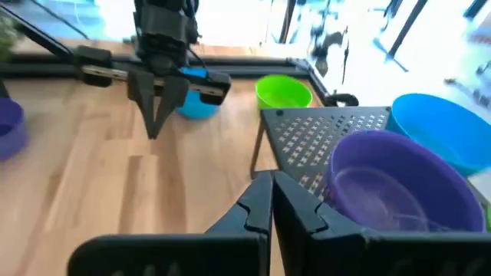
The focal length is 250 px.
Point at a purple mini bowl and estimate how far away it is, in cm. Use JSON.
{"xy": [8, 146], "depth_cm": 35.9}
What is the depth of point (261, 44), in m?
0.74
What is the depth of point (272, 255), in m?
0.33
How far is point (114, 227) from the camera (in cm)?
32.4
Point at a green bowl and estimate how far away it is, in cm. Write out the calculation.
Location: (281, 93)
Edges: (256, 92), (309, 91)
Span in the image = √((309 − 256)² + (92 − 91)²) = 53 px
True span ≈ 11.4 cm
Depth = focal length × true span / span in the image = 250 × 11.4 / 53 = 53.8 cm
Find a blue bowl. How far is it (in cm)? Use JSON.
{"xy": [426, 118], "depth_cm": 31.6}
